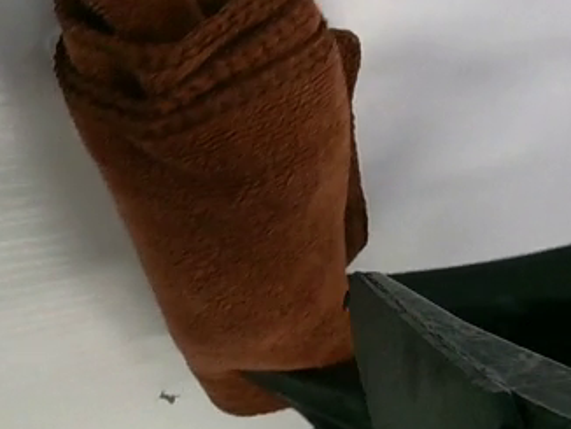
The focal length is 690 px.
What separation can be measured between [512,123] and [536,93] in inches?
0.81

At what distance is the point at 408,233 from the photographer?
0.366 metres

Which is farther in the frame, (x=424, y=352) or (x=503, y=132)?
(x=503, y=132)

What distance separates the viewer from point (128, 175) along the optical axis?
172 mm

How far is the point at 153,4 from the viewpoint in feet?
0.522

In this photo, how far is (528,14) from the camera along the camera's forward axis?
0.340 m

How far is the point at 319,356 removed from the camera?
0.702 ft

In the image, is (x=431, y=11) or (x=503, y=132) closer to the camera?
(x=431, y=11)

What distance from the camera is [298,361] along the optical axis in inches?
8.34

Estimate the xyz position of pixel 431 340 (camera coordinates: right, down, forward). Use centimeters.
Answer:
(2.1, 1.9, 10.6)

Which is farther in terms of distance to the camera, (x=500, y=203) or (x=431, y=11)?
(x=500, y=203)

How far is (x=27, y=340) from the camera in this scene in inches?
8.92

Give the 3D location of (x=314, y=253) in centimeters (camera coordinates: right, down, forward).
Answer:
(0.7, 1.0, 18.7)

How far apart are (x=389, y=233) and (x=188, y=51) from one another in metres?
0.217

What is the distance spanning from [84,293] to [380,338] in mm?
134

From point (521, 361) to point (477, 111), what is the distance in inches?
10.67

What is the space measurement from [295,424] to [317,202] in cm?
23.9

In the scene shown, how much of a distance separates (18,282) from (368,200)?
0.171 metres

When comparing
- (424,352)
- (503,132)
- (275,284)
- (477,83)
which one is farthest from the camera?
(503,132)

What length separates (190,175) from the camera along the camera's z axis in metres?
0.170

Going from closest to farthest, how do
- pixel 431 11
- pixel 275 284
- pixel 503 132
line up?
pixel 275 284, pixel 431 11, pixel 503 132

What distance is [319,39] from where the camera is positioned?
16.9 cm

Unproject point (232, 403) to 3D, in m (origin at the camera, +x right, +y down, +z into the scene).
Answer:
(-0.019, 0.066, 0.238)
